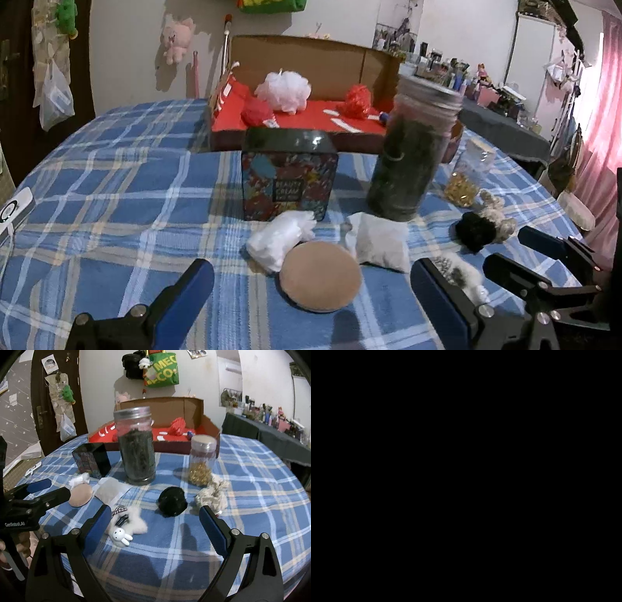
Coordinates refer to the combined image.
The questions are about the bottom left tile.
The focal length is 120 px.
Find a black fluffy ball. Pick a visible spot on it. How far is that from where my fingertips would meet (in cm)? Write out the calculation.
Where the fingertips would meet: at (155, 506), depth ≈ 12.9 cm
Black fluffy ball: at (172, 498), depth ≈ 14.0 cm
Ahead = object depth − fingertip depth = 14.0 − 12.9 = 1.1 cm
Right of the fingertips ≈ 2.1 cm
Down from the fingertips ≈ -0.6 cm
Total distance = √(ahead² + right² + down²) = √(1.1² + 2.1² + (-0.6)²) = 2.4 cm
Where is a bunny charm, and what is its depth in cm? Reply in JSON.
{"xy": [126, 524], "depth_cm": 13.2}
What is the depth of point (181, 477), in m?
0.218
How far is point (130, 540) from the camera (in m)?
0.126
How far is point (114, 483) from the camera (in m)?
0.200
